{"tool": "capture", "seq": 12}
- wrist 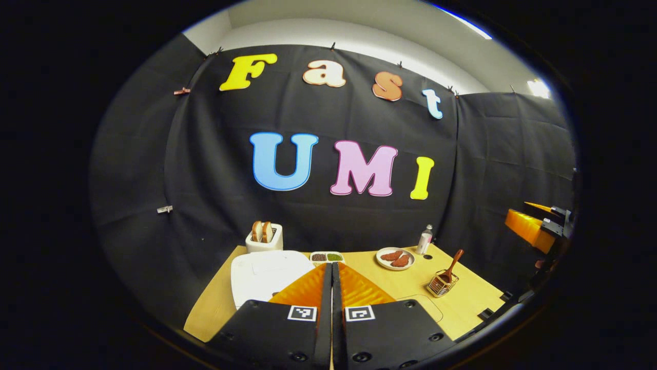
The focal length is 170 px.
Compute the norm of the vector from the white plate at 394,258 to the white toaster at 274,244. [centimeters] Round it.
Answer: roughly 57cm
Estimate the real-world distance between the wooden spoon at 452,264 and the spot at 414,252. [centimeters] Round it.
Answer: roughly 39cm
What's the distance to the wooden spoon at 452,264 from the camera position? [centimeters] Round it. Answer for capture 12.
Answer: roughly 41cm
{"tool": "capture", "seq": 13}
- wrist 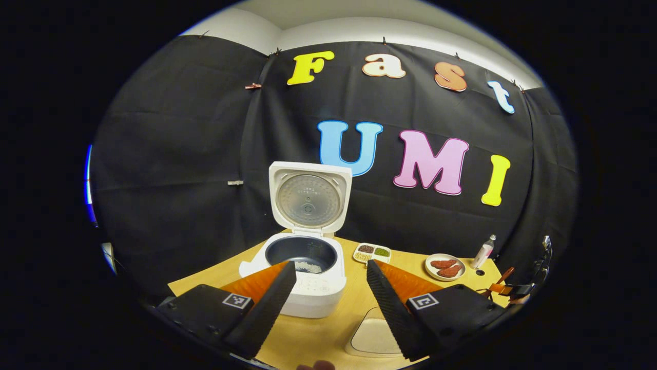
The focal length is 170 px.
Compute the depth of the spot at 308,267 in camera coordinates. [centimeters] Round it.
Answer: roughly 48cm
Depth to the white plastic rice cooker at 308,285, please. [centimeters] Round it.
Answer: roughly 27cm
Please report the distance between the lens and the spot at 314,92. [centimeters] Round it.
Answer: roughly 75cm
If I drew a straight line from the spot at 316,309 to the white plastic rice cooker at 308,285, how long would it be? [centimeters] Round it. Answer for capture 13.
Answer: roughly 8cm
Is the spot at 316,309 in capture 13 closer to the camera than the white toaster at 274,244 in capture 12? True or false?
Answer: true
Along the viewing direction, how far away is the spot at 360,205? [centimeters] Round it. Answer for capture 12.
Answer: roughly 84cm
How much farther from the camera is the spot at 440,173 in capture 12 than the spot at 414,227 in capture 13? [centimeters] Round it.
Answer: 22cm
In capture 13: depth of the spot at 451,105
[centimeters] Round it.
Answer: roughly 53cm
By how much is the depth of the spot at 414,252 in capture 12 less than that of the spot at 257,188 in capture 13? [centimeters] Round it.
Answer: 17cm
